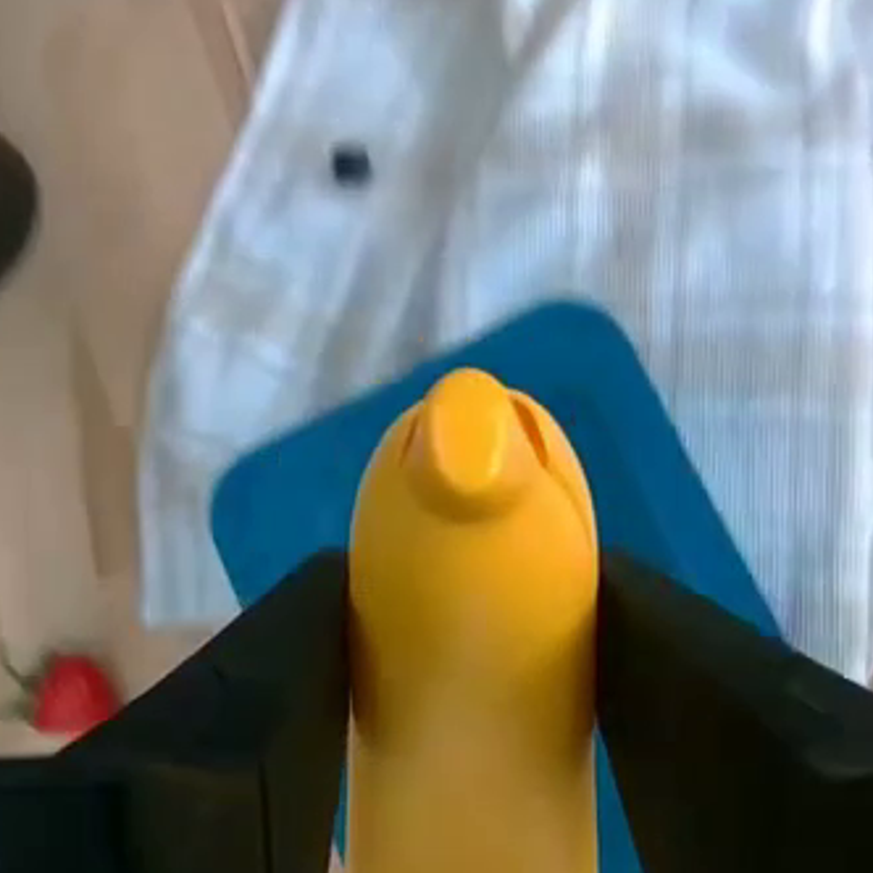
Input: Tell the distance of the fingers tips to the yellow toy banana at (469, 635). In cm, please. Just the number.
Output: 2.4
